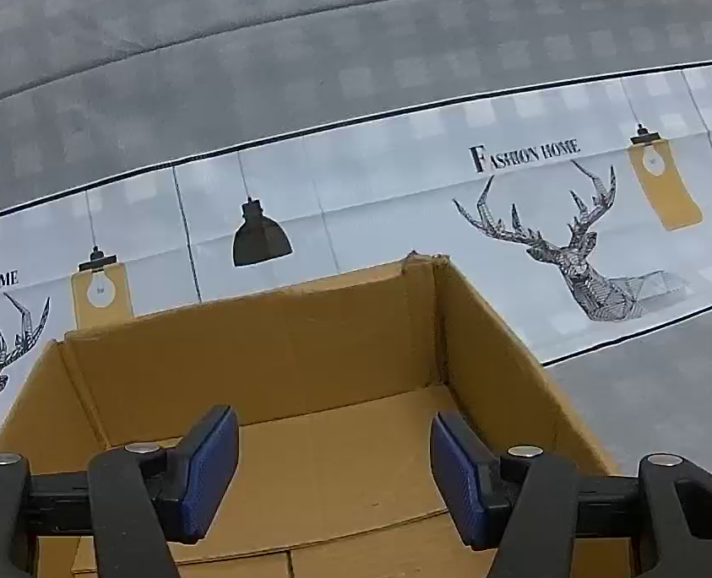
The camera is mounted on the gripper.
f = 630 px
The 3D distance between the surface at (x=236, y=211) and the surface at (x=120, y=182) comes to 129 mm.
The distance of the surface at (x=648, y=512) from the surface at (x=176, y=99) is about 631 mm.
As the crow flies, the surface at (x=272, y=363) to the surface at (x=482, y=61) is 419 mm.
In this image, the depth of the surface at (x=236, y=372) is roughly 442 mm.
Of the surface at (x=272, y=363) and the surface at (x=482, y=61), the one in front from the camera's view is the surface at (x=272, y=363).
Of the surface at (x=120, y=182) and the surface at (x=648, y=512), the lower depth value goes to the surface at (x=648, y=512).
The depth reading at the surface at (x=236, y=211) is 617 mm.
